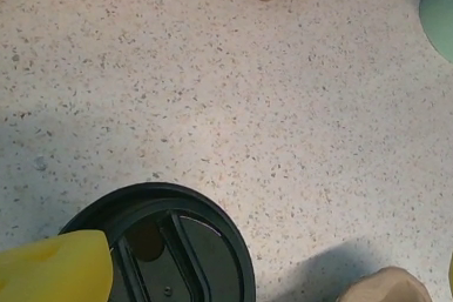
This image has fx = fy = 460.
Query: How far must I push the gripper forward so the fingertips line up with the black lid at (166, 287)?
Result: about 5.2 cm
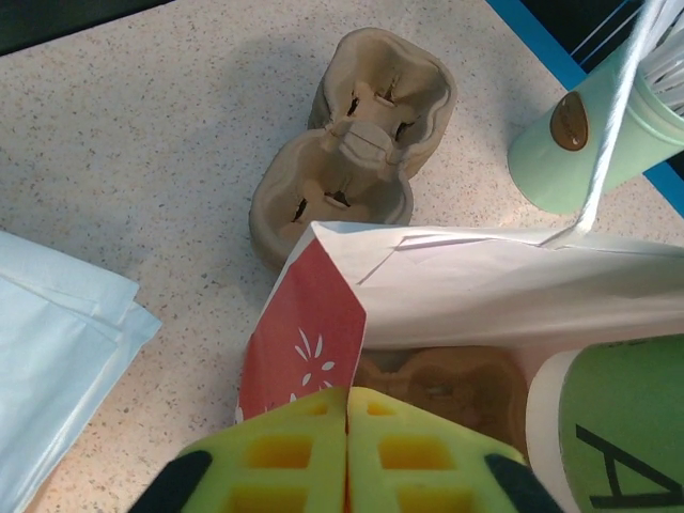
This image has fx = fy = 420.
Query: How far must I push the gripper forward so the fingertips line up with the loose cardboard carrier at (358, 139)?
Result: about 23.9 cm
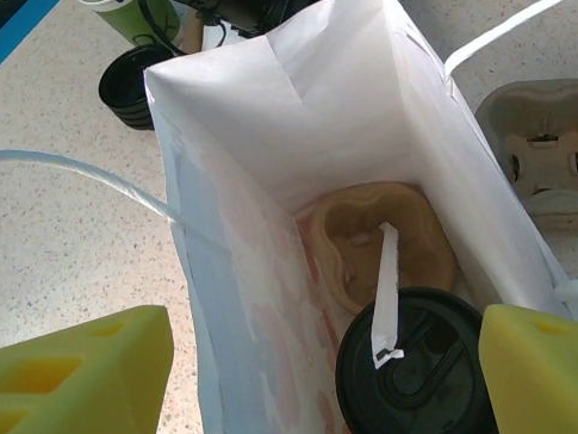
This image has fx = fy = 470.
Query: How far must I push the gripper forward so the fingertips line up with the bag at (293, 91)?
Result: about 15.3 cm
